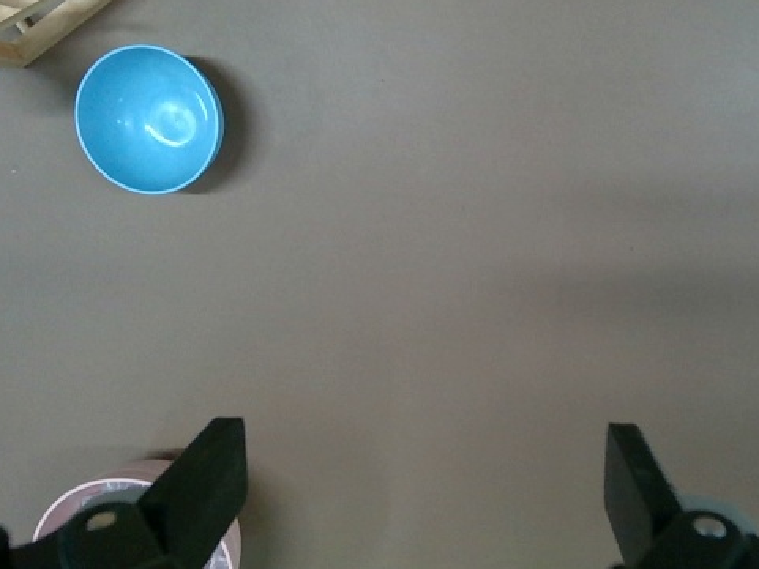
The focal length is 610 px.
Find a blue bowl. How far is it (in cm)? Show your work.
Pixel: (147, 106)
Edges: (98, 169), (196, 70)
Size in pixels = √((196 - 98)² + (169 - 70)²) = 139 px
True size ≈ 13.1 cm
Depth = focal length · true size / size in pixels = 610 · 13.1 / 139 = 57.5 cm
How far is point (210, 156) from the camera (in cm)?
55.9
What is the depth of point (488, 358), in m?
0.63
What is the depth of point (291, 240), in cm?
62.0
